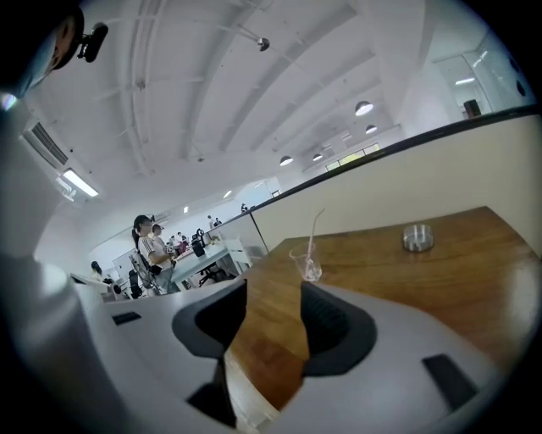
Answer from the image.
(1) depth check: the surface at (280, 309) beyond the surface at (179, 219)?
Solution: No.
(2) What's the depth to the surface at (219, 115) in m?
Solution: 2.6 m.
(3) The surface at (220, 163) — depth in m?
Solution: 4.1 m.
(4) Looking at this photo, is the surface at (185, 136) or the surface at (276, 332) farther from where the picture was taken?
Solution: The surface at (185, 136).
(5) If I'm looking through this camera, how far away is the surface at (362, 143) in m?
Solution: 4.3 m.
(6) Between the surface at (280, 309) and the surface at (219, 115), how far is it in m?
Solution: 3.9 m.
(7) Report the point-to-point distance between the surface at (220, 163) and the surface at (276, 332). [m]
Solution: 4.8 m.
